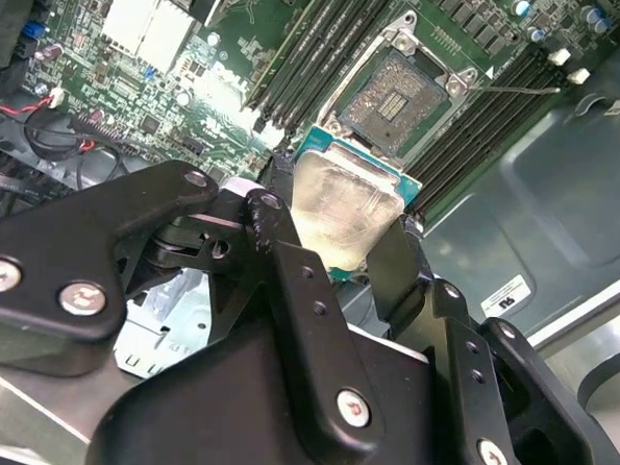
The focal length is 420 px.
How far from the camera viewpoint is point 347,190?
14.2cm

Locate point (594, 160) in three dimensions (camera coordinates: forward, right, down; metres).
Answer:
(0.239, 0.167, -0.042)

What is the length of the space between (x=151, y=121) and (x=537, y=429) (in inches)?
11.43

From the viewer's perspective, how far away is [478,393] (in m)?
0.079

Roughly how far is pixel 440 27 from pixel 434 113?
5.4 cm

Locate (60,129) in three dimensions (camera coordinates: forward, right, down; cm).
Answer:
(30.1, -18.2, -7.5)

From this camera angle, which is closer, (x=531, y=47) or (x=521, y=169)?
(x=531, y=47)

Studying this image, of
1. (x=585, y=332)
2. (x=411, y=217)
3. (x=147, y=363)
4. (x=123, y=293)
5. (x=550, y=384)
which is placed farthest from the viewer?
(x=147, y=363)

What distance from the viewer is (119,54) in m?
0.270

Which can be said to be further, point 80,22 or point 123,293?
point 80,22

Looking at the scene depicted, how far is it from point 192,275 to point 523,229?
8.73 inches

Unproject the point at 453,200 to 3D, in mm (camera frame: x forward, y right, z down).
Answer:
(325, 113, -25)

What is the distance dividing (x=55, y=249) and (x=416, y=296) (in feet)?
0.304

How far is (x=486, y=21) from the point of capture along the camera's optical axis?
0.829 feet

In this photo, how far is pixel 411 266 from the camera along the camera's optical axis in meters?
0.131

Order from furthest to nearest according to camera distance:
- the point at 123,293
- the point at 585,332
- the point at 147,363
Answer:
the point at 147,363
the point at 585,332
the point at 123,293

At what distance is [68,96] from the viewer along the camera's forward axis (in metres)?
0.287

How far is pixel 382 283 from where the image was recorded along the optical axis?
14.1 cm

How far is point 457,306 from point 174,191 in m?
0.080

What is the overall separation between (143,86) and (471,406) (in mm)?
284

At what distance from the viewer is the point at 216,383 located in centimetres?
6.2

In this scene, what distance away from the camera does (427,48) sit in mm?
262

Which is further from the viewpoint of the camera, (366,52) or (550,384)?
(366,52)
